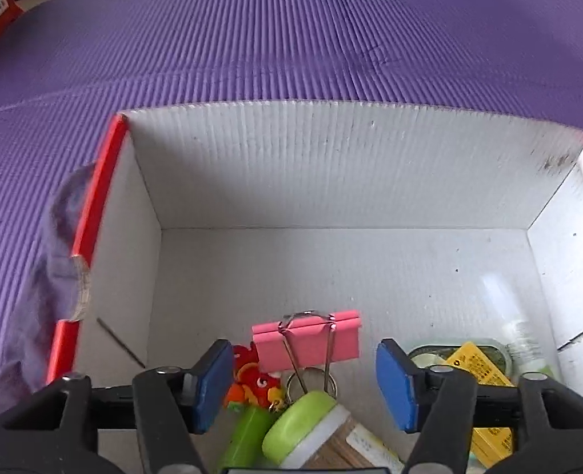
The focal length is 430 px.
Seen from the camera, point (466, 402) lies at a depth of 8.0 cm.
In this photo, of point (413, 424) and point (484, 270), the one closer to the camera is point (413, 424).
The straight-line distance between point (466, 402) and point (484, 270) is 22.3 cm.
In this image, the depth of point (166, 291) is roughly 26.7 cm.
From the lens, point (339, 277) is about 27.6 cm away.
